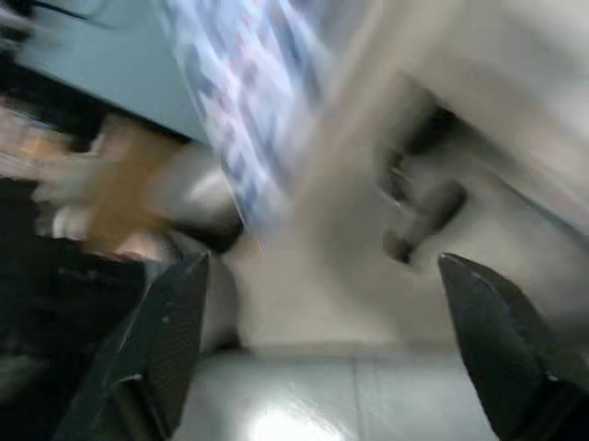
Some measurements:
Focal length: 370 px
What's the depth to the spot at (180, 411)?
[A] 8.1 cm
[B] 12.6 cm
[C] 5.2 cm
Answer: A
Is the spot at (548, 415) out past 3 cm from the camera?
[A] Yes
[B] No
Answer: A
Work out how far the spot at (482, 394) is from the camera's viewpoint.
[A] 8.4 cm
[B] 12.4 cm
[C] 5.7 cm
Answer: A
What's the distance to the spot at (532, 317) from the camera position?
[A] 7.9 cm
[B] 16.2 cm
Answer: A
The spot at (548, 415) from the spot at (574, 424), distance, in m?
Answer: 0.004 m
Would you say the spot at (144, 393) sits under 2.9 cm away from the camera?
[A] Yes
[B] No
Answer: B
